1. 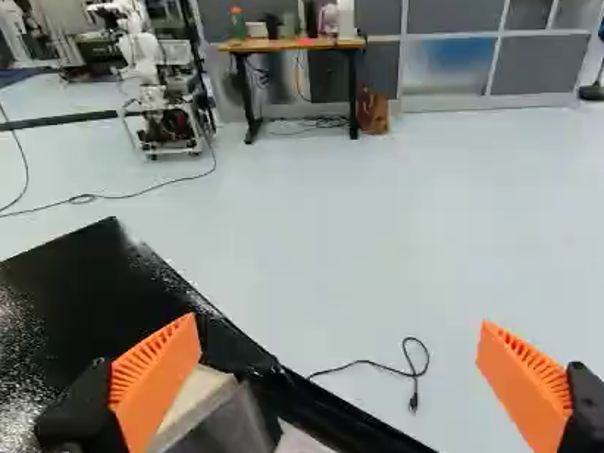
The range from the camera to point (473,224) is 6.0 ft.
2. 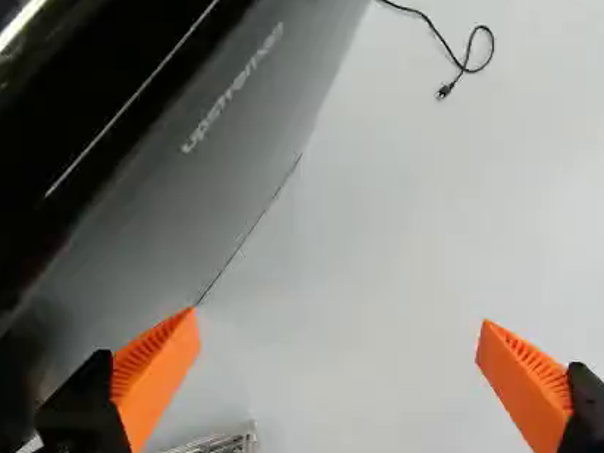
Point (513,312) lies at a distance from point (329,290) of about 1.9 ft.
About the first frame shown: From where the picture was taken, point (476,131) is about 9.7 ft away.
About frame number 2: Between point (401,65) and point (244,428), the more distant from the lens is point (401,65).
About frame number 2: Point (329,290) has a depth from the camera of 3.0 ft.
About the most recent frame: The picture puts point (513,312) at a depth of 3.2 ft.
